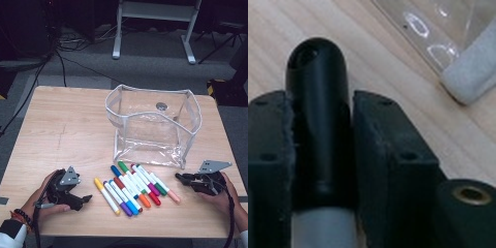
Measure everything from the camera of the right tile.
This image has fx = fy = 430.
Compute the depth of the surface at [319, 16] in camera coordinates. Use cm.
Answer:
Approx. 13.3 cm.
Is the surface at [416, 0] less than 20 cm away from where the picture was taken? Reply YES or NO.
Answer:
YES.
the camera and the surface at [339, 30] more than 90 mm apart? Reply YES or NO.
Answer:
YES.
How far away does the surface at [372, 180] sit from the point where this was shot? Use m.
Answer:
Approx. 0.082 m.
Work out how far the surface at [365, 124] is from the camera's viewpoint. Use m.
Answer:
Approx. 0.087 m.
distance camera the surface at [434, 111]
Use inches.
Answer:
Approx. 4.9 in.
